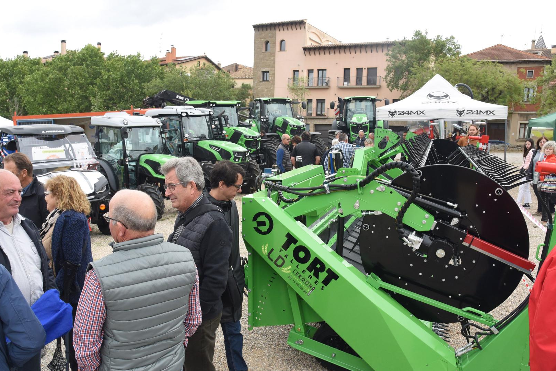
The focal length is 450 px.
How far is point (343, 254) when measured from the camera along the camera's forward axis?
434 cm

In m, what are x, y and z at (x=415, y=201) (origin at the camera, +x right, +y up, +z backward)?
(0.98, -0.11, -3.23)

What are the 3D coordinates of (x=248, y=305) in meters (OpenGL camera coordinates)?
(-0.23, -0.95, -3.52)

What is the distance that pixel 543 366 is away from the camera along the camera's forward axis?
1778 millimetres

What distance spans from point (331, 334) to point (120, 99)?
34.1m

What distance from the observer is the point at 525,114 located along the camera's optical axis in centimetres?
3759

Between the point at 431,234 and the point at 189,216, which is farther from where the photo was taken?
the point at 431,234

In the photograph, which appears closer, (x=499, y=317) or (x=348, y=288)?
(x=348, y=288)

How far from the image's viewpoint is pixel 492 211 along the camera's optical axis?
3.29m

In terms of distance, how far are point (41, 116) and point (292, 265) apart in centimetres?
1937

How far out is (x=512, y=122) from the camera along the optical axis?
3748 centimetres

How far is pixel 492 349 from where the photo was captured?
9.42 feet

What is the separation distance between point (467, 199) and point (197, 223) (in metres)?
2.01

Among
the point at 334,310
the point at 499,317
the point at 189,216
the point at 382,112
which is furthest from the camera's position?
the point at 382,112

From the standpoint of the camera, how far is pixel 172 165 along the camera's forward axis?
8.79 feet

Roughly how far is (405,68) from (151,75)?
1968 cm

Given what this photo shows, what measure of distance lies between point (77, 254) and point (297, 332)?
1708mm

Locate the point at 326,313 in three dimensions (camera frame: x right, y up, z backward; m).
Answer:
(0.34, -0.91, -3.17)

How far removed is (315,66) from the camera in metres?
40.4

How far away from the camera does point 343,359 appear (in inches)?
133

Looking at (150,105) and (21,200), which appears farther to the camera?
(150,105)

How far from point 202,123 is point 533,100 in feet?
94.9

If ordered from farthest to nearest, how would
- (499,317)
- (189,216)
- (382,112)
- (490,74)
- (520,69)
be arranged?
(520,69)
(490,74)
(382,112)
(499,317)
(189,216)
